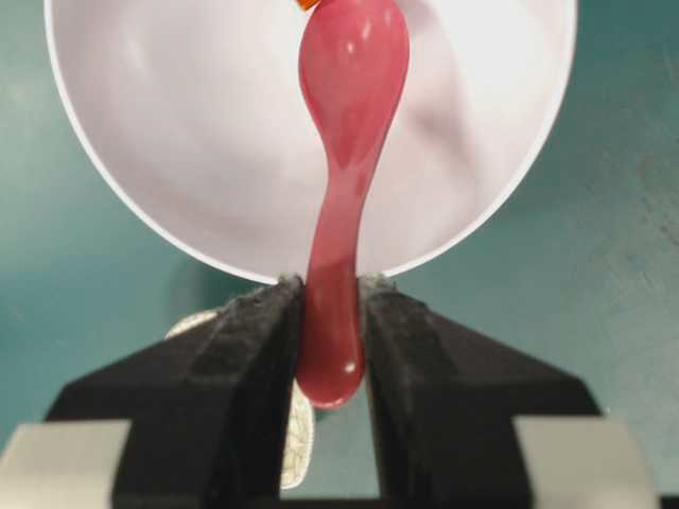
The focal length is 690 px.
Input: Tell me if the spot at pixel 295,181 is nearer to the camera than 57 cm.
Output: Yes
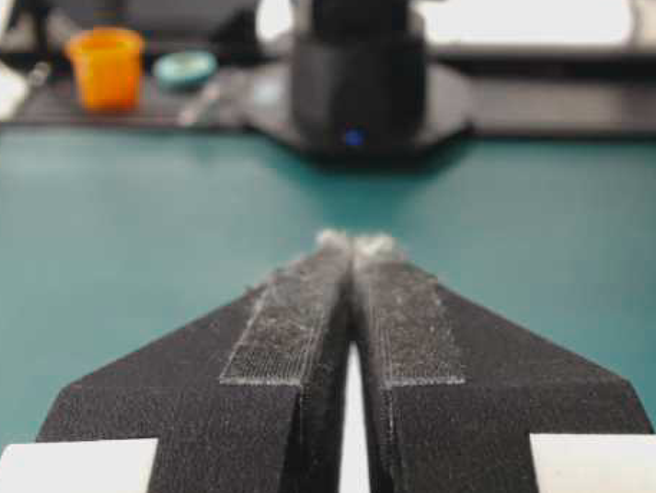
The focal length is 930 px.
Input: Tell me if the spot at pixel 154,280 is nearer to the camera than 30 cm.
Output: No
